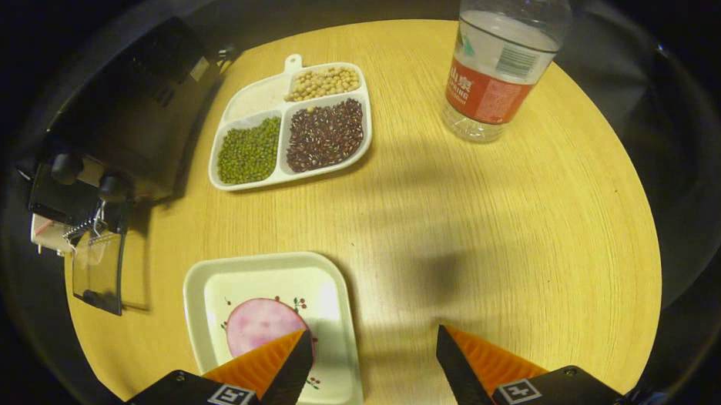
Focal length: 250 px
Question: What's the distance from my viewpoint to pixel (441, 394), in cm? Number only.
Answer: 11.8

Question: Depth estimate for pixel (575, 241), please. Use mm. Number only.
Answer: 144

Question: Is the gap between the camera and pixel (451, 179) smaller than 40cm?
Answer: yes

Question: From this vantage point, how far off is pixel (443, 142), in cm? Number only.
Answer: 19.2

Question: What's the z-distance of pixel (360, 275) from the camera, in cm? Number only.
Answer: 16.3

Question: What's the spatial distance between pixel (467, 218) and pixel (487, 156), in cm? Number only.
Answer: 6.6

